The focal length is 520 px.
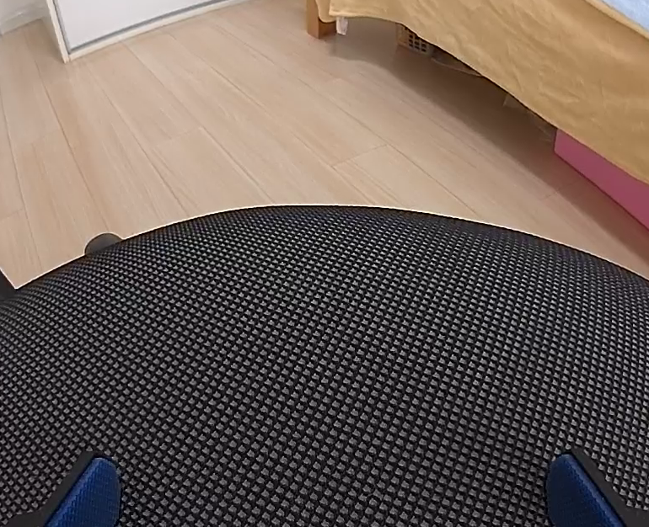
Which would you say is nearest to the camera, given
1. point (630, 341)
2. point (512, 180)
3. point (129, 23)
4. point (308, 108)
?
point (630, 341)

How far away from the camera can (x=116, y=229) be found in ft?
2.72

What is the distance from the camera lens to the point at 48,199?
89.4 centimetres

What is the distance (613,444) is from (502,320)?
0.04 m

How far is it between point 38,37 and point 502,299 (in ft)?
6.33

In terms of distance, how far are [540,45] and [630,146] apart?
212mm

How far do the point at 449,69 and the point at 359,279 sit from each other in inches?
45.59

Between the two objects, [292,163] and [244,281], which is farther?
[292,163]

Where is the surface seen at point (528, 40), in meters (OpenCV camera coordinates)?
(0.325, -0.370, 0.741)

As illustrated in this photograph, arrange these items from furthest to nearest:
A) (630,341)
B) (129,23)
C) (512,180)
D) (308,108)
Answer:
(129,23)
(308,108)
(512,180)
(630,341)

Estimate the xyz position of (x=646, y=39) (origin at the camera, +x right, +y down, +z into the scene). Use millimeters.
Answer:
(430, -317, 558)

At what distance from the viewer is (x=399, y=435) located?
10.9cm

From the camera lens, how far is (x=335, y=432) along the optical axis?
0.11m

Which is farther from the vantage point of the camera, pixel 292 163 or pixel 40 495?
pixel 292 163

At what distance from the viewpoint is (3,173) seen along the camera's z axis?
968 mm

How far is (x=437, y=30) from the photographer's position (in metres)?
0.91

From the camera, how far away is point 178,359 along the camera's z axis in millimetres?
123

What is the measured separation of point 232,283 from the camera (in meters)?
0.14

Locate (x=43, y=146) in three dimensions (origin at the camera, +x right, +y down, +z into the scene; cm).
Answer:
(-62.8, -27.8, 102.2)

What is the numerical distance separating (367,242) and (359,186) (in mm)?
741

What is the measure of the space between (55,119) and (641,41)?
1197 millimetres

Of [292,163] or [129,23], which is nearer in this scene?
[292,163]

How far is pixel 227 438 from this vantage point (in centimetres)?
10.8
